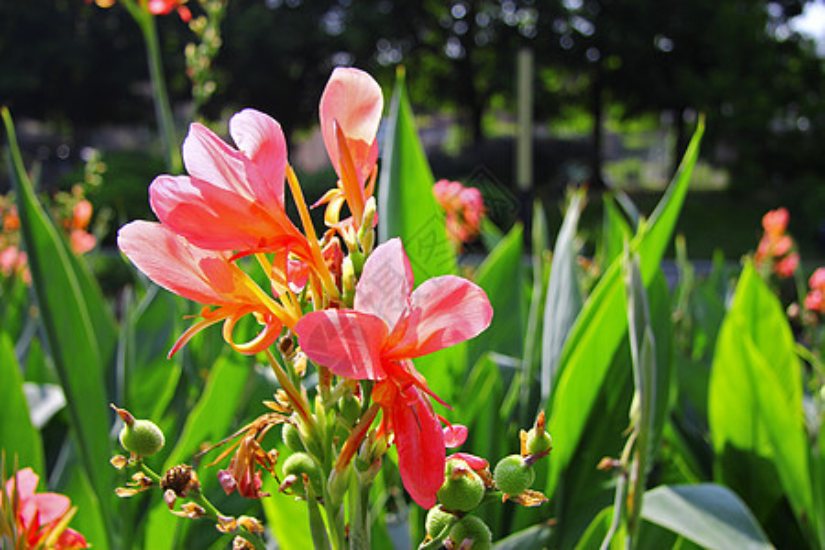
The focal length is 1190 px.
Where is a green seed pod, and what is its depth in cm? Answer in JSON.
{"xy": [461, 488], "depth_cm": 53.3}
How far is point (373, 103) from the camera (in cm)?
55.4
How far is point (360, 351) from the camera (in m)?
0.486
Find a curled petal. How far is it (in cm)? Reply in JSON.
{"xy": [418, 446], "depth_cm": 51.5}
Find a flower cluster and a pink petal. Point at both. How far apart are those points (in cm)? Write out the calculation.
Flower cluster: at (312, 296), depth ~ 54.3 cm
Pink petal: at (213, 213), depth ~ 52.0 cm
Difference across the image ~ 5.5 cm
Depth difference = 54.3 - 52.0 = 2.3 cm
Straight-line distance = sqrt(difference across the image**2 + depth difference**2) = sqrt(5.5**2 + 2.3**2) = 6.0 cm
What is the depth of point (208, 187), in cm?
51.3
